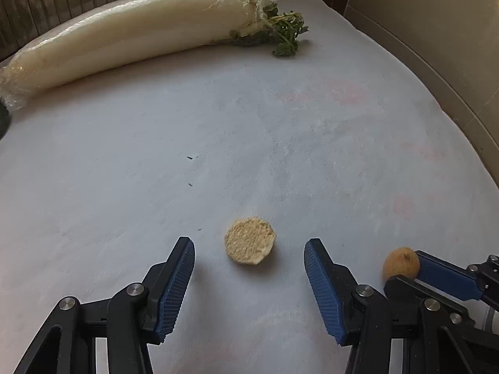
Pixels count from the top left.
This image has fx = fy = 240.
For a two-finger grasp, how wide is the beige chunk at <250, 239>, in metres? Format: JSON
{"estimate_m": 0.025}
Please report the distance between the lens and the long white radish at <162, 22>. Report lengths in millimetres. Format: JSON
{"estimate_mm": 174}
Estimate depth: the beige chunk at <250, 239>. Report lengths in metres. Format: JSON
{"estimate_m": 0.125}
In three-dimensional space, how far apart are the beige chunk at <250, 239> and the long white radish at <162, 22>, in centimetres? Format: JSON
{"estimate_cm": 19.9}
